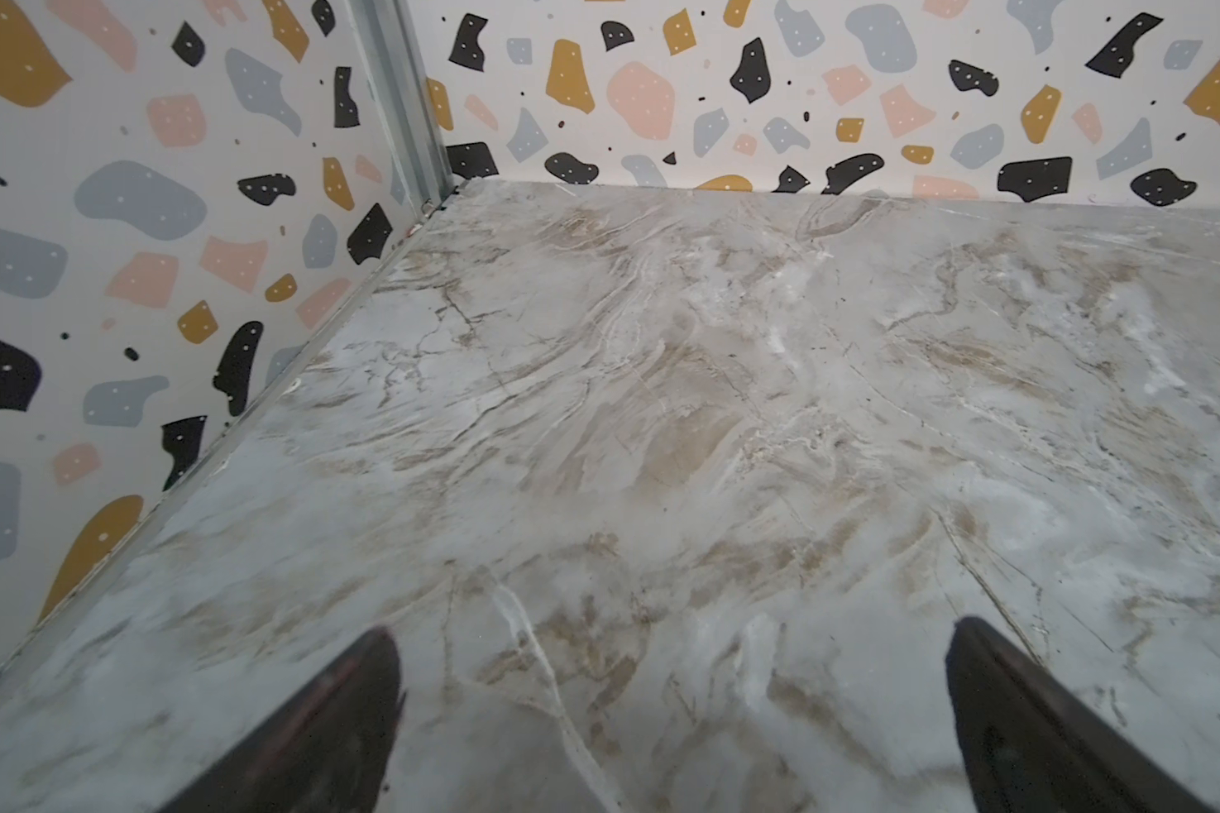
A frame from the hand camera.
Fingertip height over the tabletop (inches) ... 4.0
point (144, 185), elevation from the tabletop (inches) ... 3.3
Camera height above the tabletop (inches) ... 7.9
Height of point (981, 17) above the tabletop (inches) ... 4.5
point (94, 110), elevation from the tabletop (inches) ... 4.7
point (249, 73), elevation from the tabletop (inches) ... 4.4
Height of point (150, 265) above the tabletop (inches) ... 2.1
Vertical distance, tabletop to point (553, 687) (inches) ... 0.0
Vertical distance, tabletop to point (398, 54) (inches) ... 3.7
